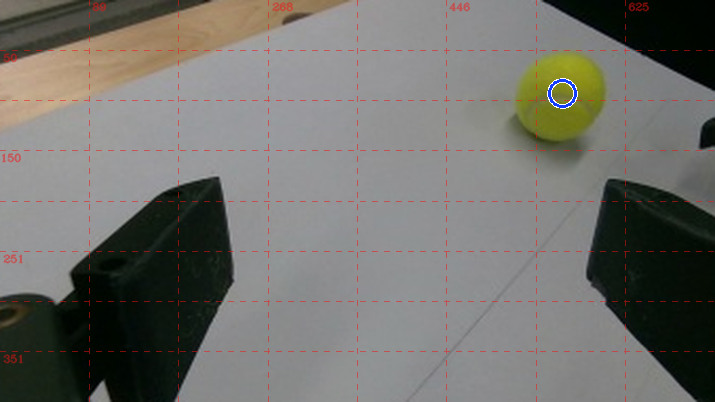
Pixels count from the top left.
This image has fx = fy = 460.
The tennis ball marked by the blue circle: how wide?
6.4 centimetres
